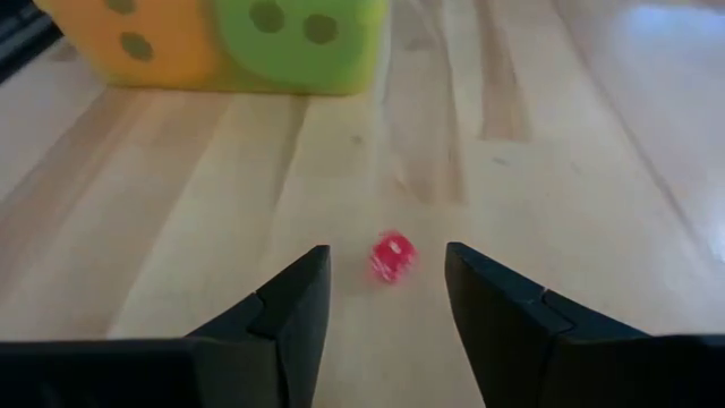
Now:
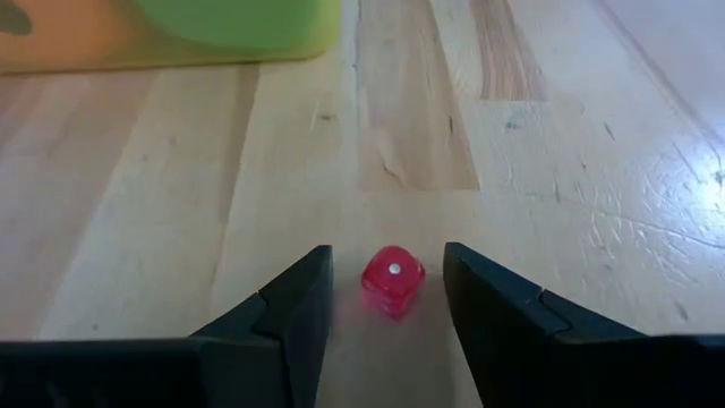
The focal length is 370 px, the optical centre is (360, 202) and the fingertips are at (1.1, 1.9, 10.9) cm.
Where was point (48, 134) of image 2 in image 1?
[148, 137]
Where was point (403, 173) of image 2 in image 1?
[410, 188]
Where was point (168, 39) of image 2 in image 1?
[245, 72]
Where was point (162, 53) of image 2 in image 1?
[238, 82]
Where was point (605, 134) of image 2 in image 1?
[574, 173]
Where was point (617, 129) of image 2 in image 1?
[585, 171]
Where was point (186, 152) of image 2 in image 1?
[248, 159]
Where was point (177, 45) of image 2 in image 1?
[248, 77]
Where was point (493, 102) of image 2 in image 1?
[487, 141]
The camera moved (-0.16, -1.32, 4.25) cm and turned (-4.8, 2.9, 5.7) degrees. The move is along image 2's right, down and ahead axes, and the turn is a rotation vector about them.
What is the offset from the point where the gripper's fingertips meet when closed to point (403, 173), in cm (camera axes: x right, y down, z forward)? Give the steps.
In image 1: (410, 188)
Lens distortion: small
Without the rotation = (410, 188) rotated by (4.8, -2.9, -5.7) degrees = (388, 153)
Shift in y = 153 − 173 = -20 px
Pixels from centre = 153 − 202 = -49 px
Depth = (focal length × move down − pixels from centre × move ahead) ÷ shift = (370 × (-1.32) − (-49) × 4.25) ÷ (-20) = (-488.4 − (-208.25)) ÷ (-20) = -280.15 ÷ (-20) = 14.0 cm
Right of the camera = (x − centre x) × depth ÷ focal length = (403 − 360) × 14.0 ÷ 370 = 1.6 cm
Down from the camera = (y − centre y) × depth ÷ focal length = (173 − 202) × 14.0 ÷ 370 = -1.1 cm
From the fingertips = (right, down, depth) − fingertips = (1.6, -1.1, 14.0) − (1.1, 1.9, 10.9) = (0.5, -3.0, 3.1) cm
Between the fingers? no
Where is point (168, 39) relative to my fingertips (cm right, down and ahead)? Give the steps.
In image 1: (245, 72)
Lens distortion: small, but the parallax is too slight for a reliable depth
Depth by eye ≈ 15.5 cm
Right of the camera = (x − centre x) × depth ÷ focal length = (168 − 360) × 15.5 ÷ 370 = -8.0 cm
Down from the camera = (y − centre y) × depth ÷ focal length = (39 − 202) × 15.5 ÷ 370 = -6.8 cm
From the fingertips = (right, down, depth) − fingertips = (-8.0, -6.8, 15.5) − (1.1, 1.9, 10.9) = (-9.1, -8.7, 4.6) cm
Between the fingers? no
